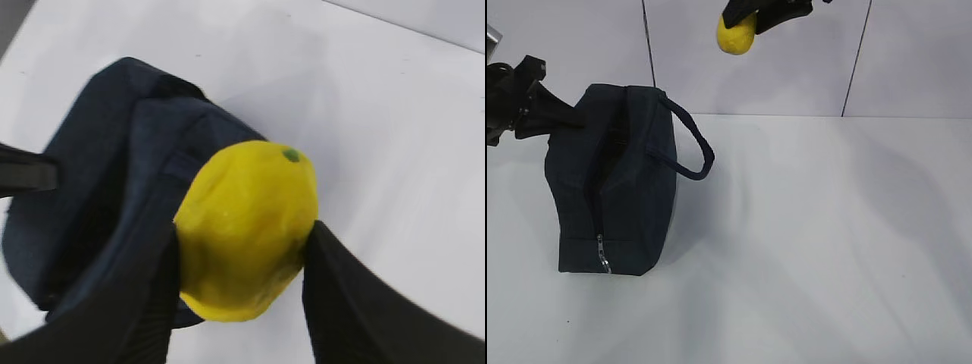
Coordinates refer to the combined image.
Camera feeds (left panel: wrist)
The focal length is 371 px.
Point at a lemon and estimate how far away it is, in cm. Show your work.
Pixel: (249, 228)
Endpoints: (213, 320), (269, 142)
Span in pixels = √((269 - 213)² + (320 - 142)²) = 187 px
Actual span ≈ 6.0 cm
Distance = focal length · actual span / span in pixels = 371 · 6.0 / 187 = 11.9 cm
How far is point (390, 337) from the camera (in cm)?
6.2
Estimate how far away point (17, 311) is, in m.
0.540
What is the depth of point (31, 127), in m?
0.596
